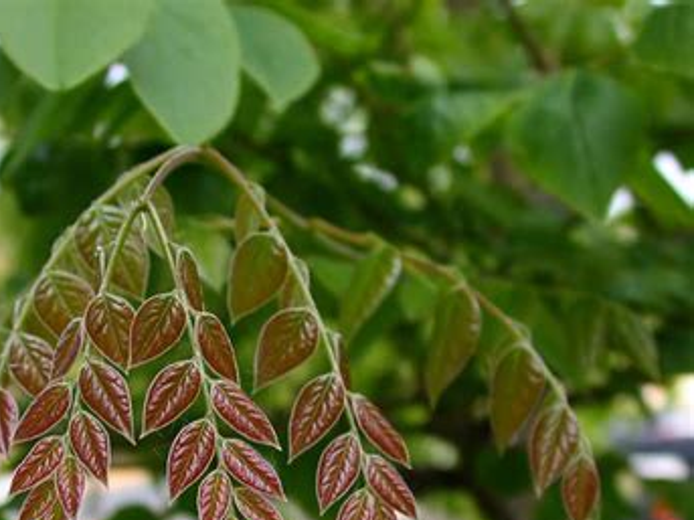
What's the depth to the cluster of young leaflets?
around 39.1 centimeters
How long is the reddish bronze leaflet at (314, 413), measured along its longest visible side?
around 2.4 centimeters
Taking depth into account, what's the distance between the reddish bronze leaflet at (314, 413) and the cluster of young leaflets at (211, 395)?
around 2.8 centimeters
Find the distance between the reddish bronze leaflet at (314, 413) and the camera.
around 40.3 centimeters
